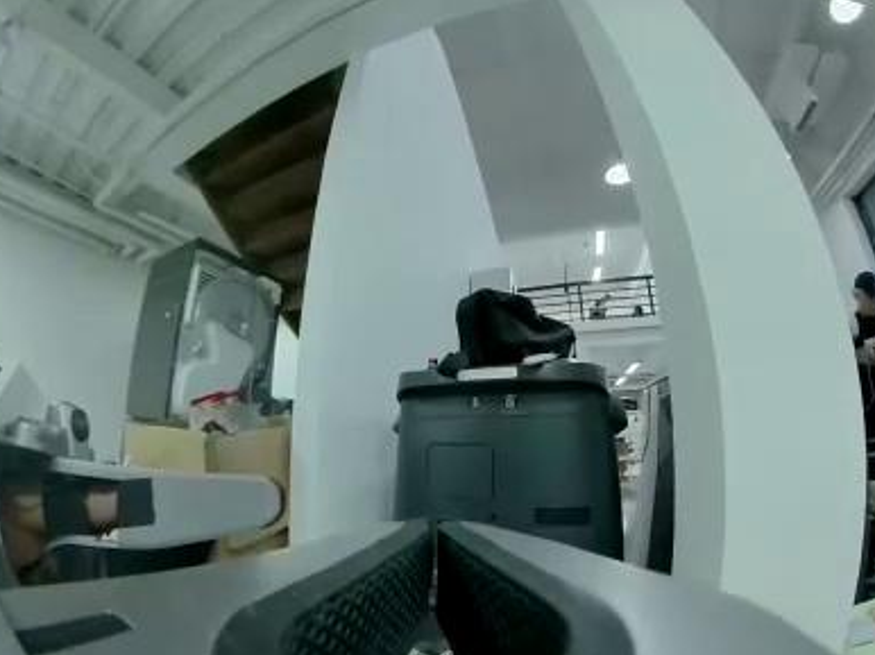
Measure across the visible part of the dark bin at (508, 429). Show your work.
True span ≈ 50.5 cm
Edge pixels: (397, 454), (617, 458)
Span in the image = √((617 − 397)² + (458 − 454)²) = 220 px
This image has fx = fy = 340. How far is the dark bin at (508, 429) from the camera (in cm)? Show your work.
Distance = focal length × true span ÷ span in the image = 340 × 50.5 ÷ 220 = 78.0 cm
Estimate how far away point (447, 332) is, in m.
1.716
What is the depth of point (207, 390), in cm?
131.0
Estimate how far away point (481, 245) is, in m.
2.643
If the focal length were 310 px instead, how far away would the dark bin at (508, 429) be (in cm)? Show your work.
Distance = focal length × true span ÷ span in the image = 310 × 50.5 ÷ 220 = 71.2 cm
